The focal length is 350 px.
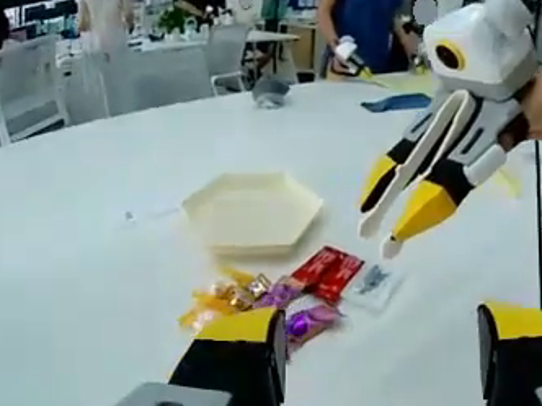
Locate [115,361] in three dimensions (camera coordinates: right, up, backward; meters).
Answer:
(-0.183, -0.175, -0.326)

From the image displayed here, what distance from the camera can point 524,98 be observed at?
201 mm

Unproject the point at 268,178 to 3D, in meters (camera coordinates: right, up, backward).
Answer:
(-0.004, 0.042, -0.605)

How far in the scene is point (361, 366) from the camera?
1.028 ft

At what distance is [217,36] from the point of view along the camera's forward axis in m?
2.457

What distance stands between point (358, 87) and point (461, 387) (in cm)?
119.0

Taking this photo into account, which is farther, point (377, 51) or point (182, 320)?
point (377, 51)

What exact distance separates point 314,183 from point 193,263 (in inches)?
11.03

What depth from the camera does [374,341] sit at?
0.338 metres

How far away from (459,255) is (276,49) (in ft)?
12.478

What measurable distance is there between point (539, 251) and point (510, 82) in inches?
13.89

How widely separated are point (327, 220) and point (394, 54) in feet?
4.638

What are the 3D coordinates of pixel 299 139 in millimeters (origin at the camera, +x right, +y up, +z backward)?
(67, 151, -811)

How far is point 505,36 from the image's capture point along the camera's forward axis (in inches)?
6.93

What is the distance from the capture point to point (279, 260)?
1.514ft

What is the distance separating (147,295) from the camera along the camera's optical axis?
1.350 feet

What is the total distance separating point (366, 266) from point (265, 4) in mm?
4083

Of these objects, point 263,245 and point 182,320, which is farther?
point 263,245

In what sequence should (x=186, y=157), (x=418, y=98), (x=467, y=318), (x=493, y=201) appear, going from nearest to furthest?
1. (x=467, y=318)
2. (x=493, y=201)
3. (x=186, y=157)
4. (x=418, y=98)

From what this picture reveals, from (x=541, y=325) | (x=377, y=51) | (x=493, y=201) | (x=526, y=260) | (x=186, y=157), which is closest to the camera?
(x=541, y=325)

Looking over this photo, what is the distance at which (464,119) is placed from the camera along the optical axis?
22.2 cm

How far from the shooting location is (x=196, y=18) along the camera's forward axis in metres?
2.884
